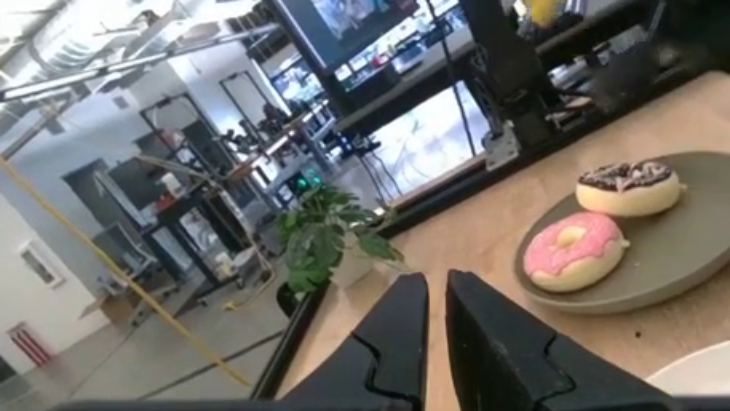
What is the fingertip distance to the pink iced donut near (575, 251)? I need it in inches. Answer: 13.1 inches
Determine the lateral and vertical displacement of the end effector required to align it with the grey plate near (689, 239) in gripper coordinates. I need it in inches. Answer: right 8.6 inches, down 4.2 inches
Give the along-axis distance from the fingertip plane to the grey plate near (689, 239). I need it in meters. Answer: 0.253 meters
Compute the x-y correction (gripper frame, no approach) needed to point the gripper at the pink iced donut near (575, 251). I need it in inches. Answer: right 5.6 inches, down 5.0 inches
